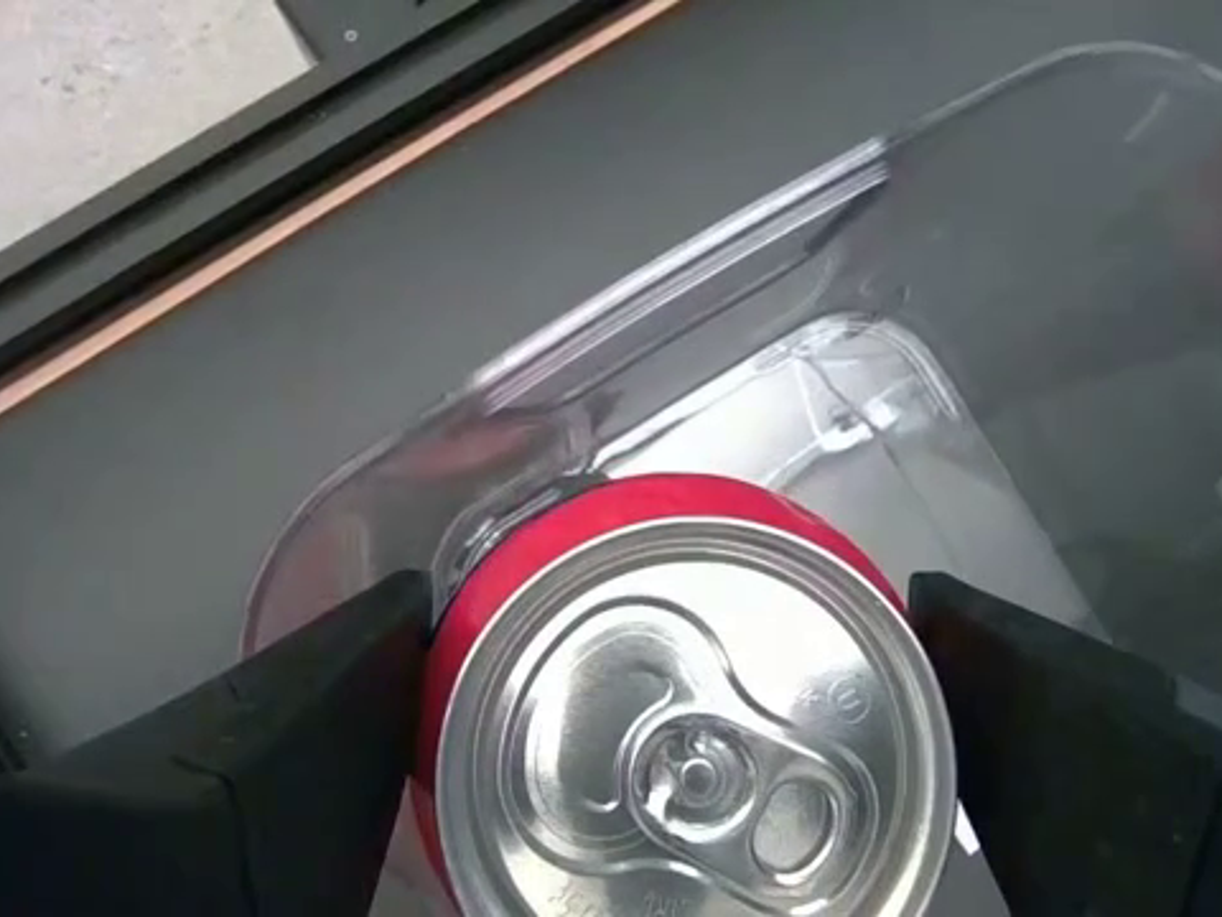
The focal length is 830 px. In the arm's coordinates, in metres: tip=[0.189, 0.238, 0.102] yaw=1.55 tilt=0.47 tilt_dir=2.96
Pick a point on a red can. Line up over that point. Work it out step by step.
Red can: at (675, 722)
Where the gripper would land: (686, 611)
Error right in the picture ~ -0.006 m
Error up in the picture ~ -0.009 m
Picture right, in the arm's axes = (cos(yaw), sin(yaw)) = (cos(1.55), sin(1.55)) = (0.021, 1.000)
Picture up, in the arm's axes = (-sin(yaw), cos(yaw)) = (-1.000, 0.021)
Move = error right * picture right + error up * picture up = -0.006 * (0.021, 1.000) + (-0.009) * (-1.000, 0.021) = (0.009, -0.006) m
Goal = tip + move = (0.189, 0.238) + (0.009, -0.006) = (0.198, 0.232) m
Distance to move = sqrt(0.009**2 + (-0.006)**2) = 0.011 m
Lined up to begin with (within 0.02 m)? 0.011 < 0.02, so yes
